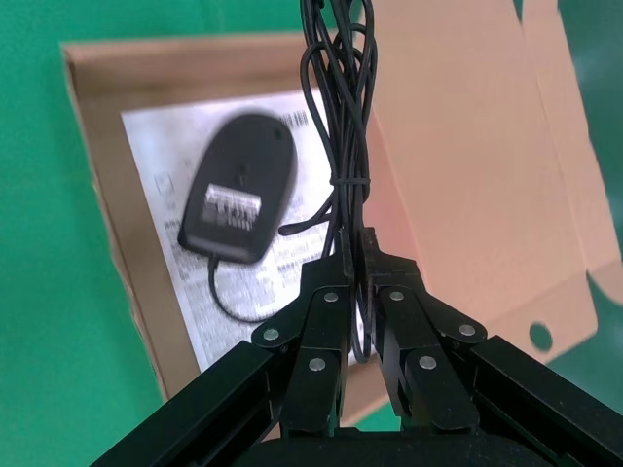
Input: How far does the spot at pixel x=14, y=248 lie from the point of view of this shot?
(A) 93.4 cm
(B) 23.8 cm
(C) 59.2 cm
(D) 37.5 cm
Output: B
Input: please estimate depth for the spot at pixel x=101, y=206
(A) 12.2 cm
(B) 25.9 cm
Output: B
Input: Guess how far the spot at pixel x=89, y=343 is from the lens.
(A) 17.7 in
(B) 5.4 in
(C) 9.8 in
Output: C
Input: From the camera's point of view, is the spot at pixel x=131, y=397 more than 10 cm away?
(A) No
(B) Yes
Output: B
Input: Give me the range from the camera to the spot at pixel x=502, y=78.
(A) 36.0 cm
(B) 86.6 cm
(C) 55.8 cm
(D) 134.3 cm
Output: A
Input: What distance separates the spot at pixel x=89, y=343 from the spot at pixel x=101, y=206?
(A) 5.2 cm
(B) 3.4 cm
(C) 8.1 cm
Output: C
